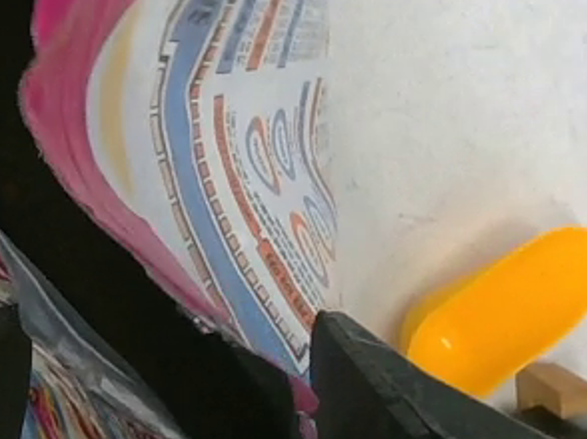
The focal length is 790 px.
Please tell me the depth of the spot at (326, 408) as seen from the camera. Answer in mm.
Estimated at 132 millimetres.
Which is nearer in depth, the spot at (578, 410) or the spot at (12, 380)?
The spot at (12, 380).
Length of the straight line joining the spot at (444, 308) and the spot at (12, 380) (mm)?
roughly 328 millimetres
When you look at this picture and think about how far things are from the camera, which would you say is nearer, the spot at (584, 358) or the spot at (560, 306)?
The closer one is the spot at (560, 306).
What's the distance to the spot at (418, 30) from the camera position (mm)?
The camera is 434 millimetres from the spot at (418, 30).
